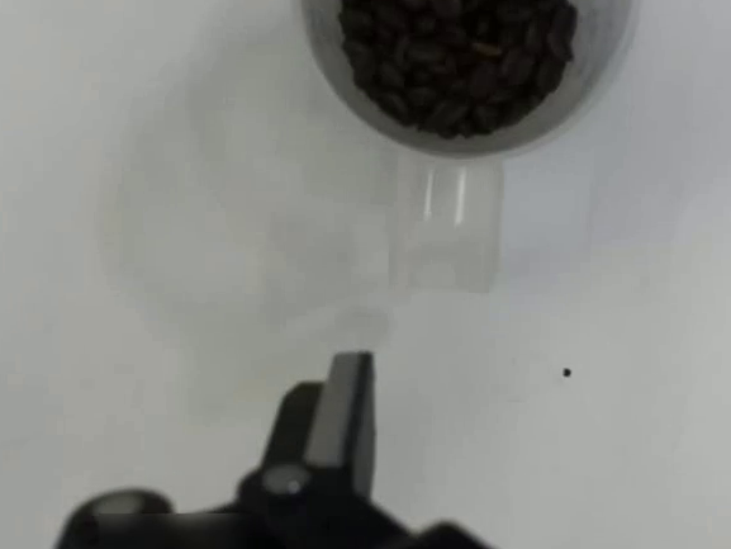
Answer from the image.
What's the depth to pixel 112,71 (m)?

0.326

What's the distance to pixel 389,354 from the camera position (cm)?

32.9

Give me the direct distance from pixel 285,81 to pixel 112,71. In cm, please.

5.9

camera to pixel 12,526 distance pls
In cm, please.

35.0

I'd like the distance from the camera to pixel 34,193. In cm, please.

33.3

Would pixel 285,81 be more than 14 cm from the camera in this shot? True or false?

True

